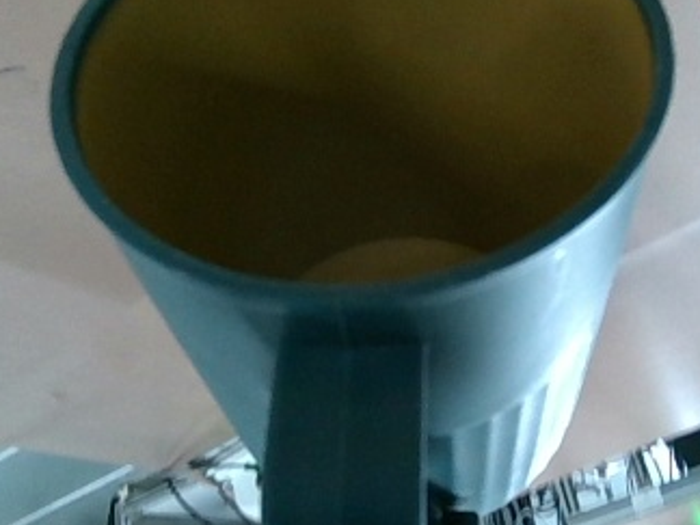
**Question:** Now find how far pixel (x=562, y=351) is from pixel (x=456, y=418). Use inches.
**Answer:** 0.7 in

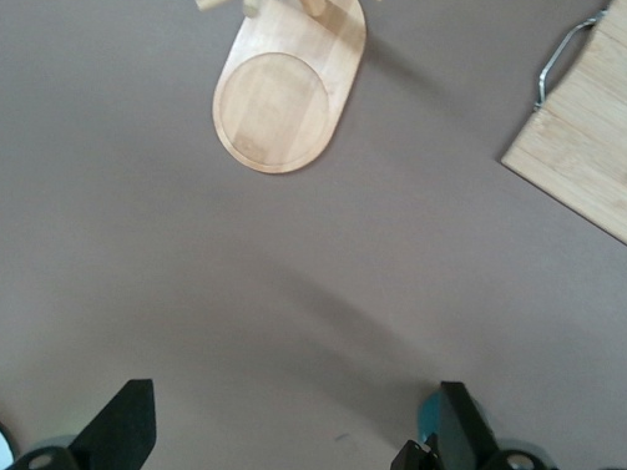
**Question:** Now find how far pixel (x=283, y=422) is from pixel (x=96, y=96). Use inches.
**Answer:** 17.4 in

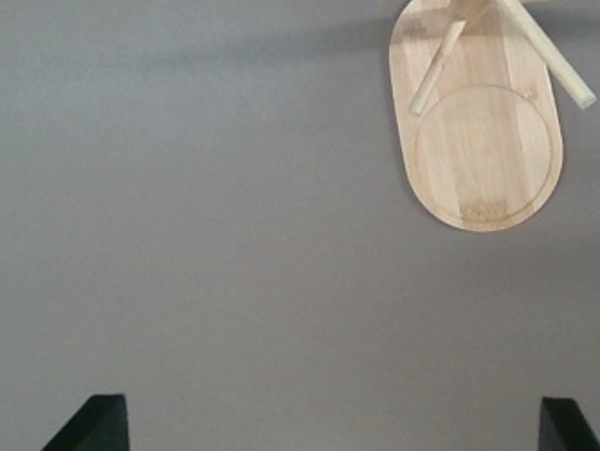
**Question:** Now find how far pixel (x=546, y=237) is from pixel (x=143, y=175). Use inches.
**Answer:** 14.5 in

